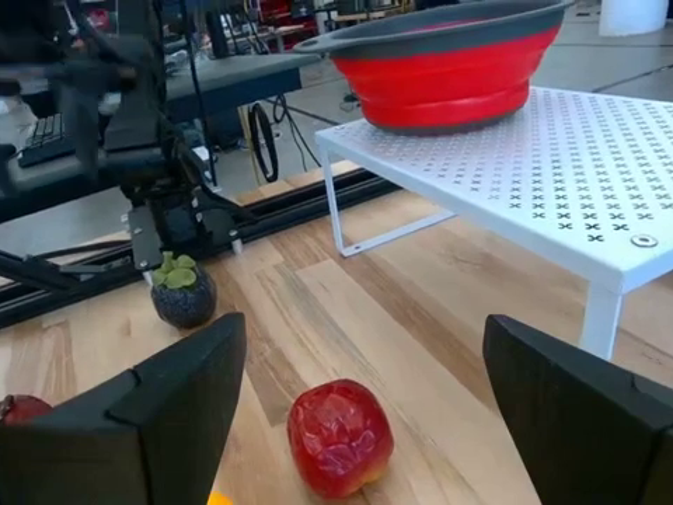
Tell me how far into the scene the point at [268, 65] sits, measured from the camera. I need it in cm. Somewhere near 93.3 centimetres.
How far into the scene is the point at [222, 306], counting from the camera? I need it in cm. It's 45.0 centimetres away.
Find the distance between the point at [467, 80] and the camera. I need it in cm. Close to 34.3 centimetres.
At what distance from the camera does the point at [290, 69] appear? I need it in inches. Estimated at 37.6 inches.
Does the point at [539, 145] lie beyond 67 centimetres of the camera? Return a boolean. false
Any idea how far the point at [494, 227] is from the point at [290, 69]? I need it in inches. roughly 32.3 inches
